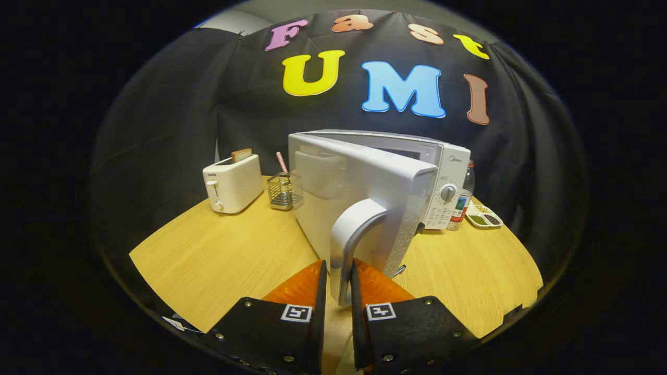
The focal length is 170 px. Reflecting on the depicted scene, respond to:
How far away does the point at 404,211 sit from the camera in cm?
10.5

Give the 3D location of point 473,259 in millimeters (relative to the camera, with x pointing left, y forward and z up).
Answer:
(-295, 259, -164)

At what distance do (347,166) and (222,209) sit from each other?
0.479 m

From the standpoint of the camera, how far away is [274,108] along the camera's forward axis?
67.5 centimetres

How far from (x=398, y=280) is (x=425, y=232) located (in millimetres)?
176

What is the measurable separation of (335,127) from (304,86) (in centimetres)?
27.9

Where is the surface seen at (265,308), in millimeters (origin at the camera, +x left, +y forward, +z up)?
(38, 63, -68)

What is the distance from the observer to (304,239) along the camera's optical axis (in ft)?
1.205

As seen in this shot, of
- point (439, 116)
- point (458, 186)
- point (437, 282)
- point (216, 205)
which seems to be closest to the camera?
point (437, 282)

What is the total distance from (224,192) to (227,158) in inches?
22.75

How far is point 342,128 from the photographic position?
2.205 feet

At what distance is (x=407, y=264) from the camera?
28.5cm

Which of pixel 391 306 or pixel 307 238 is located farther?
pixel 307 238

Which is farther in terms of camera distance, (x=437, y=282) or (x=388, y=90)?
(x=388, y=90)

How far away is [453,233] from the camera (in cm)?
35.7

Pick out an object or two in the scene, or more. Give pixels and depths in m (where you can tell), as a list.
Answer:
- white microwave (443, 172): 0.302 m
- white toaster (233, 184): 0.429 m
- bottle (462, 200): 0.345 m
- wire basket (281, 193)
- small divided dish (483, 216): 0.393 m
- wooden table (208, 255): 0.298 m

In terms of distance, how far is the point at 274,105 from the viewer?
0.671 meters

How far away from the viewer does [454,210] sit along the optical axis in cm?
36.3
